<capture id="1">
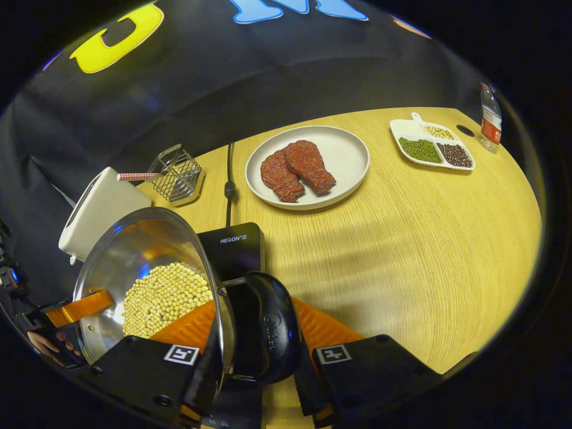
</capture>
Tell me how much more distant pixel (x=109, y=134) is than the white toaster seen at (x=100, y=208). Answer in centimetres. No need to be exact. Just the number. 9
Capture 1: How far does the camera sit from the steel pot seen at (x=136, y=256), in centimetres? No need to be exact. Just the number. 18
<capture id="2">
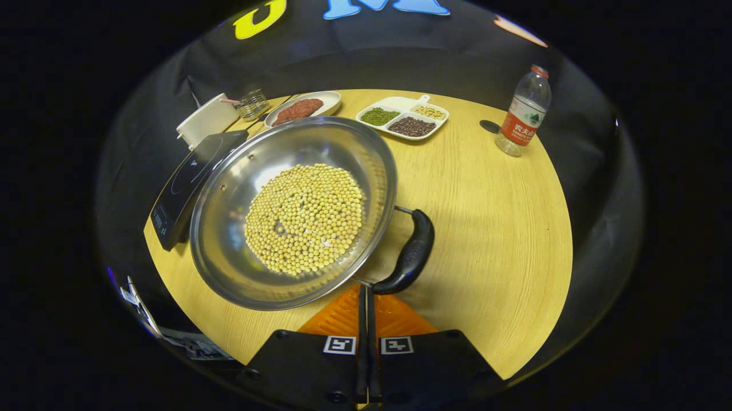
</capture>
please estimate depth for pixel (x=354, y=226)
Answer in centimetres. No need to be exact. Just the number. 20
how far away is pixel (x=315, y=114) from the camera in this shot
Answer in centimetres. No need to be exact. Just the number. 38
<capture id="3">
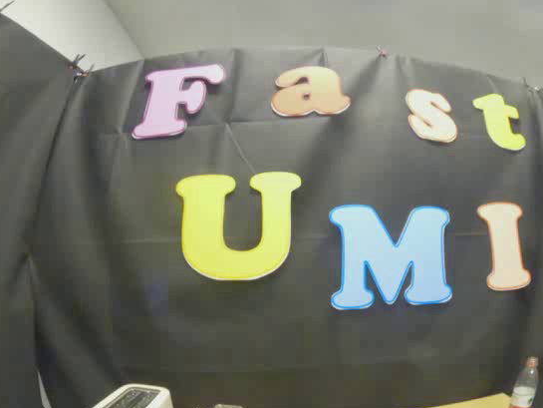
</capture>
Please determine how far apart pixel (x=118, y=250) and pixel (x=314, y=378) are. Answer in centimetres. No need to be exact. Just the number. 71
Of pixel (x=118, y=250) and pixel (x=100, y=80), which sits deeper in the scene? pixel (x=100, y=80)
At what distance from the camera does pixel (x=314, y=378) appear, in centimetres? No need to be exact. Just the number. 74
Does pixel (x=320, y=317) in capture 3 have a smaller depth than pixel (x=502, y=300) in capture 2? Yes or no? No.
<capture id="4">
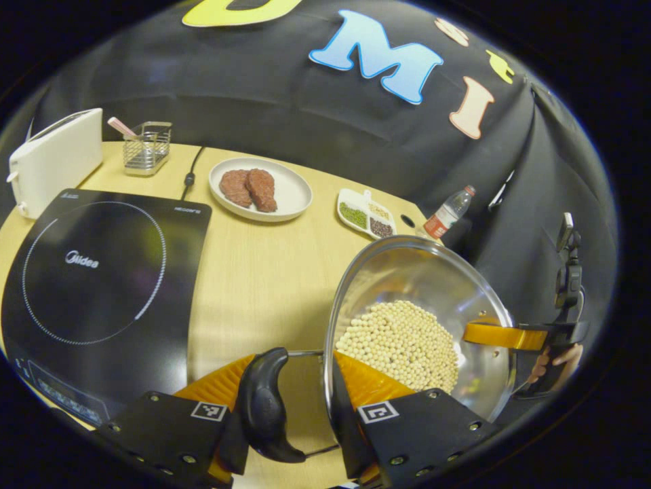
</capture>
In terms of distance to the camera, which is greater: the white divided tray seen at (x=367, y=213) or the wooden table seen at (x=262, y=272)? white divided tray
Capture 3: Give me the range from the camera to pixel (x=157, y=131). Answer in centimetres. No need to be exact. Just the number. 97
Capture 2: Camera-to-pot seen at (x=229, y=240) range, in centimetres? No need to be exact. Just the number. 20
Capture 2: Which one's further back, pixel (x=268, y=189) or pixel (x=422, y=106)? pixel (x=422, y=106)
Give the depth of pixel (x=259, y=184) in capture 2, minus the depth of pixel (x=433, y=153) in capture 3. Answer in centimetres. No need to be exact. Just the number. -67
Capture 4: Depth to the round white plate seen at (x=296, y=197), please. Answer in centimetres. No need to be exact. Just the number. 46
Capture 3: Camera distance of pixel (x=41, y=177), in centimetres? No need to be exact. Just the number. 90
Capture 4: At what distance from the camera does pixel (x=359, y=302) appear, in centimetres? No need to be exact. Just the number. 23
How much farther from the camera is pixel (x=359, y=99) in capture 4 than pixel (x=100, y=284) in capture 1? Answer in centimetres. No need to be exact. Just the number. 25
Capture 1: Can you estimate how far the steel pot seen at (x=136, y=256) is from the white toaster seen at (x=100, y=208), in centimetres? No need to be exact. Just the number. 19
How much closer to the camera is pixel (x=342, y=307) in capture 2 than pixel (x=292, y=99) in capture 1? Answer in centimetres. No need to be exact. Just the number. 27
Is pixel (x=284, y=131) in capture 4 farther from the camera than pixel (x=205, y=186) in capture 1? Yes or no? Yes.
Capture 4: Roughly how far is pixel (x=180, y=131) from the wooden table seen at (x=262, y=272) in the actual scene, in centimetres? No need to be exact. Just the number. 45
